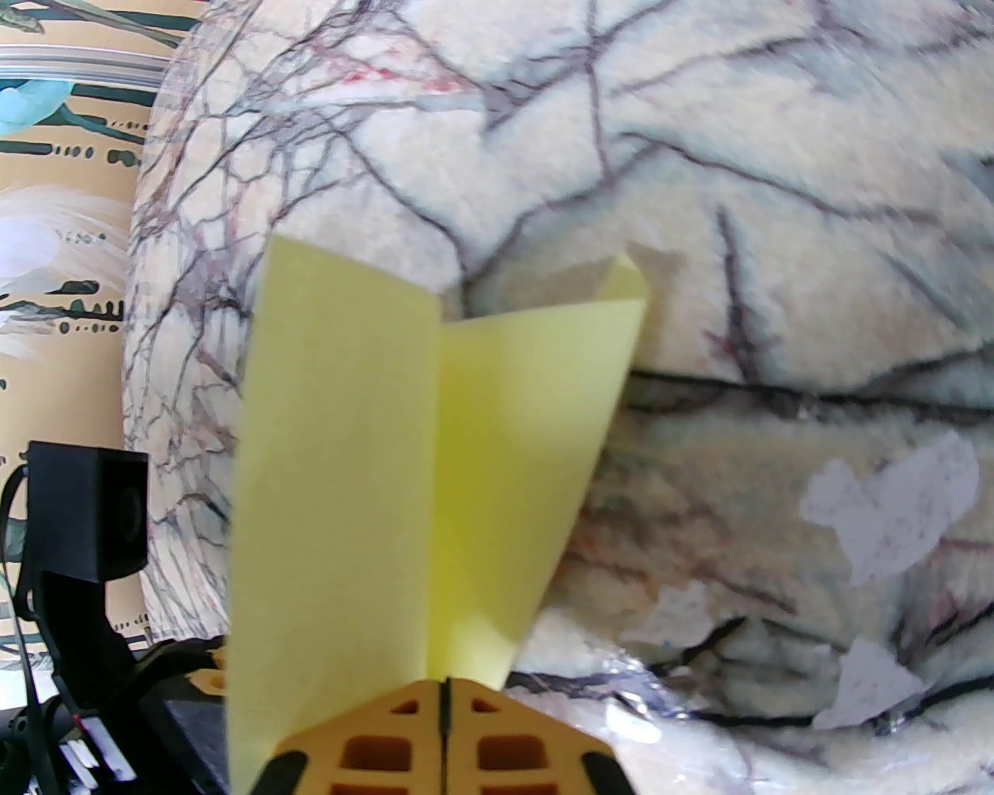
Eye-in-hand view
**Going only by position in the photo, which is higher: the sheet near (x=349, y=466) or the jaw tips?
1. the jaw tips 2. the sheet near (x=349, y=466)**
2

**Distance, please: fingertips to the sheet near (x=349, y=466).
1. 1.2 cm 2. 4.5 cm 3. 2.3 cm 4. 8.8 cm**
2

